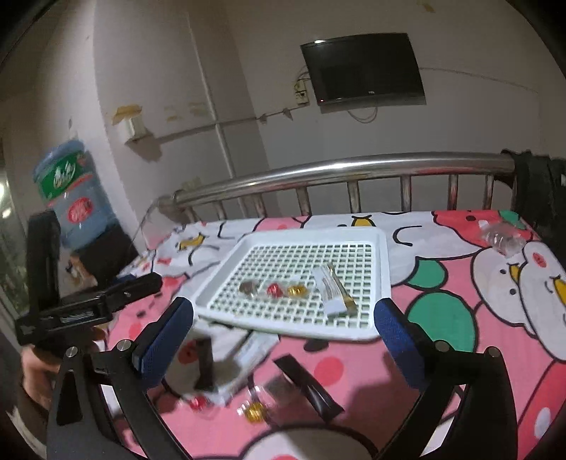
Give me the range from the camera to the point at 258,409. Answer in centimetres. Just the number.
17.9
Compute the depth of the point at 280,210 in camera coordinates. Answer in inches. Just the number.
72.7
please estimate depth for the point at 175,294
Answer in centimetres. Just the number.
41.5
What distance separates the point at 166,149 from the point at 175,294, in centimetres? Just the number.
63.9
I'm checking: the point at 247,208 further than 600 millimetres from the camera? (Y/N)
Y.
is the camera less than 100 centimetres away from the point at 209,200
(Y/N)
Y.
